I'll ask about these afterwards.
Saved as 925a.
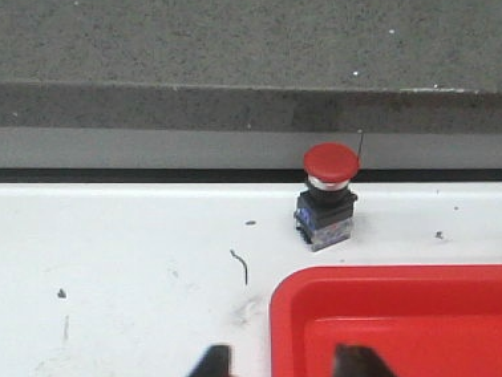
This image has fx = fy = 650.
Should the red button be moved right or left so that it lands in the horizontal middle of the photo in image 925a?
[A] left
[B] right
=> A
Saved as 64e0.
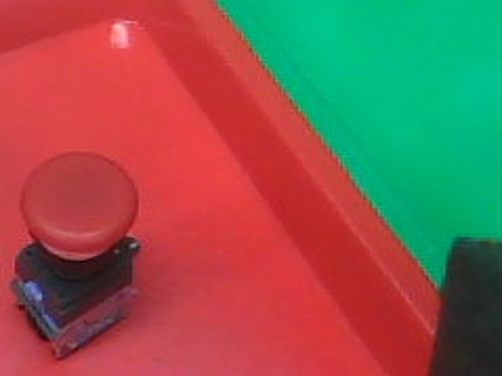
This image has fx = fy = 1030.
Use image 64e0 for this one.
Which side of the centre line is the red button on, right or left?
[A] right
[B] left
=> B
